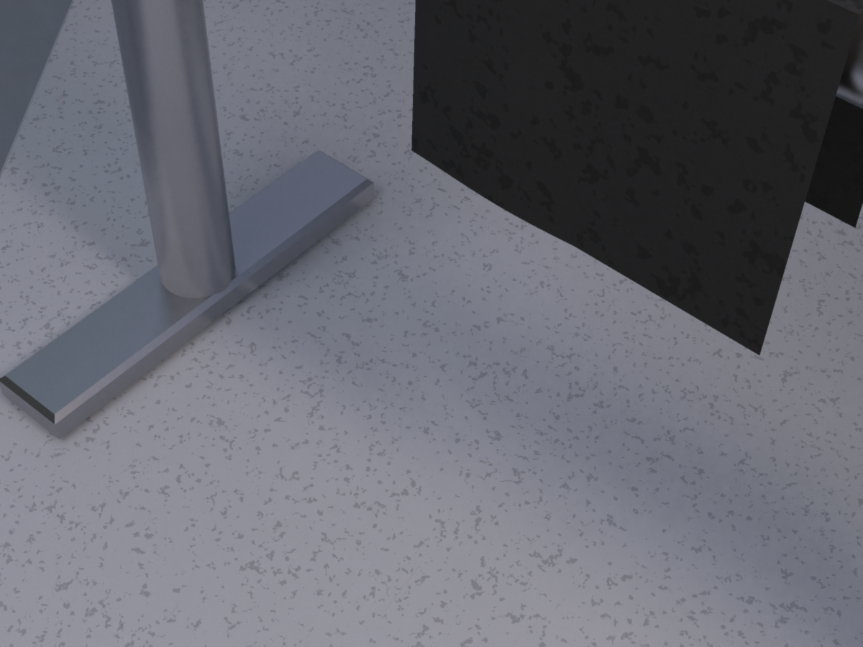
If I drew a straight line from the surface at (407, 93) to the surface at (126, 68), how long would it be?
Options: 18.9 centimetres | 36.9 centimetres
18.9 centimetres

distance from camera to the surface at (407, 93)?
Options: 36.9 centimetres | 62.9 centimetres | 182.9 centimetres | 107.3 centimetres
62.9 centimetres

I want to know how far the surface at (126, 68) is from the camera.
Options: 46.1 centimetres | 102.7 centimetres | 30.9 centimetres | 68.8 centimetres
46.1 centimetres

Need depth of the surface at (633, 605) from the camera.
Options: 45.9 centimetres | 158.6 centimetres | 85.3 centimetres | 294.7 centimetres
45.9 centimetres

